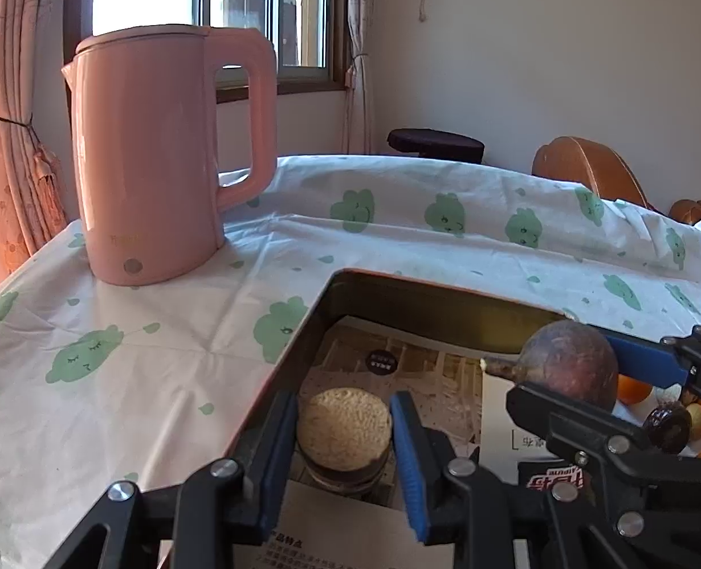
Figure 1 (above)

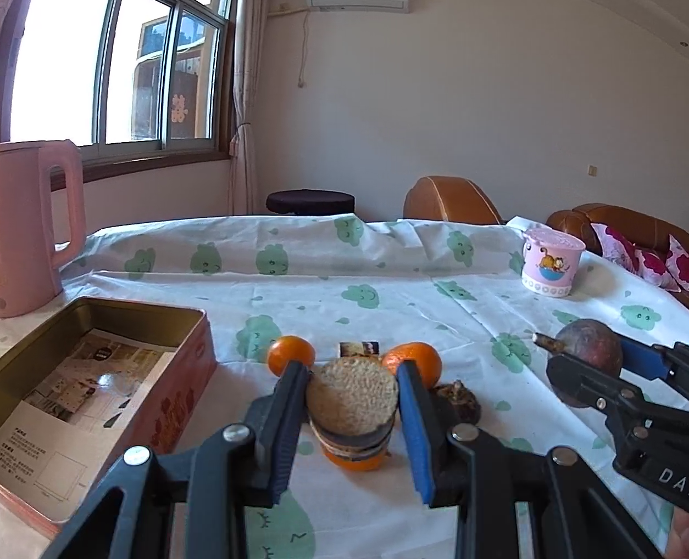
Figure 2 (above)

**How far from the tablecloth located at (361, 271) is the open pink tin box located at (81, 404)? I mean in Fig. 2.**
about 0.372 metres

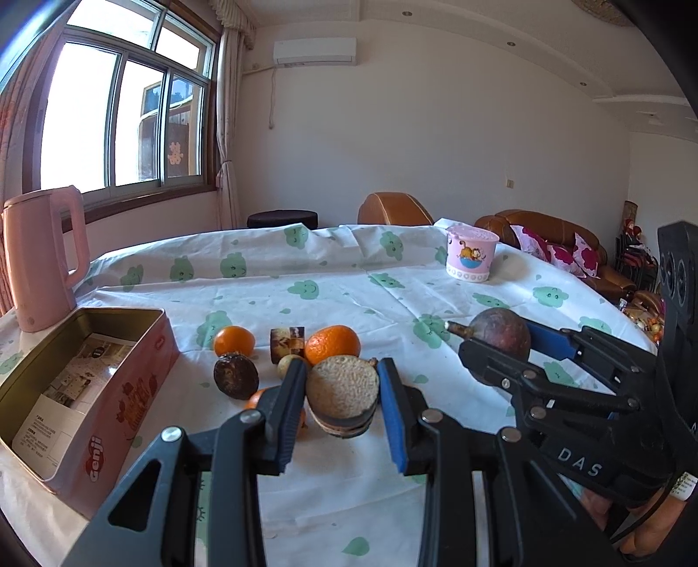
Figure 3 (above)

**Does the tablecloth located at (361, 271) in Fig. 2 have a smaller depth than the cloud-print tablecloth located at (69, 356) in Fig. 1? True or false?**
false

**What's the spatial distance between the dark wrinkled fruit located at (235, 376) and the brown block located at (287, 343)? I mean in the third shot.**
about 0.055 metres

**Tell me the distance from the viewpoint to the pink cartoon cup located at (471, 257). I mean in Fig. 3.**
about 0.415 metres

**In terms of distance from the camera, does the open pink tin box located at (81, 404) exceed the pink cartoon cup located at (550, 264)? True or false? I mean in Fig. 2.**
false

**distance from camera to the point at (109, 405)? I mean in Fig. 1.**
about 0.158 metres

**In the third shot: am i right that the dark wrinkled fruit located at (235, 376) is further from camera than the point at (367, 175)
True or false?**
false

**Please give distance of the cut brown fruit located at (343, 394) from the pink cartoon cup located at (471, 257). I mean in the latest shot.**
about 0.396 metres

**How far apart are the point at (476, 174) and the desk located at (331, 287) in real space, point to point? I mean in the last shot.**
about 2.631 metres

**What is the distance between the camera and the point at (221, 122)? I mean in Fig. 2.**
about 2.086 metres

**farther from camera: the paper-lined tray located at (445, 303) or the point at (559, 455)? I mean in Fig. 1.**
the paper-lined tray located at (445, 303)

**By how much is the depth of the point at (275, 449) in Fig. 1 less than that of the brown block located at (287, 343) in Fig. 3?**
0.134 metres

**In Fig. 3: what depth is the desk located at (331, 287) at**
about 0.385 metres

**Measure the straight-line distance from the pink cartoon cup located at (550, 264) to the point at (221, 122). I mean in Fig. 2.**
about 2.316 metres

